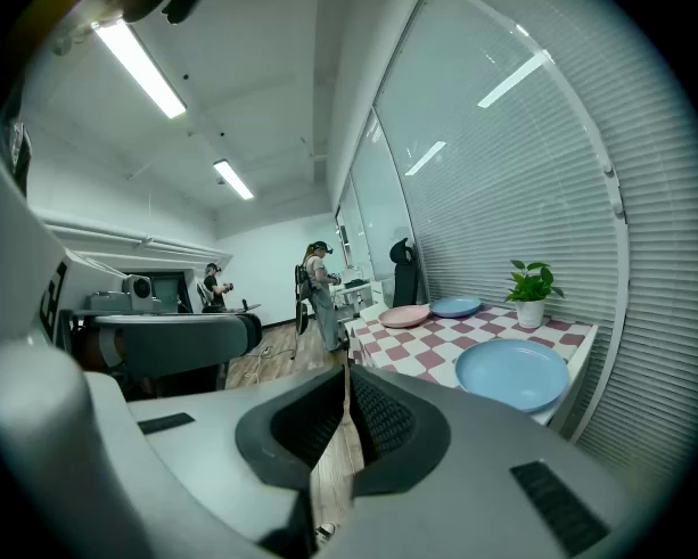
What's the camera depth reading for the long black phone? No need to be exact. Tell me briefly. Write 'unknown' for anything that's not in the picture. unknown
